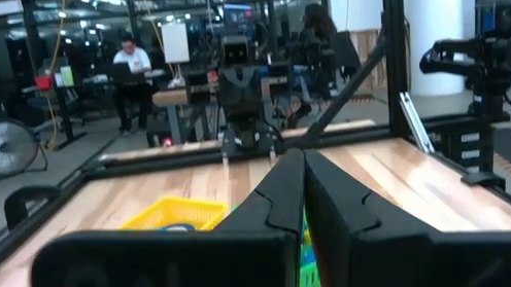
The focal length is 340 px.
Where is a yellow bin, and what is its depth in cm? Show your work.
Location: (173, 210)
Endpoints: (173, 196), (173, 223)
Apparent size = 223 - 196 = 27 px
Physical size ≈ 3.8 cm
Depth = focal length * physical size / apparent size = 340 * 3.8 / 27 = 47.9 cm
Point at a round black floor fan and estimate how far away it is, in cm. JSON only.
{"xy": [4, 148], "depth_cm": 319.7}
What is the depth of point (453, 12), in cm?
386.6
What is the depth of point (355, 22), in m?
4.356
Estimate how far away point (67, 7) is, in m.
4.032
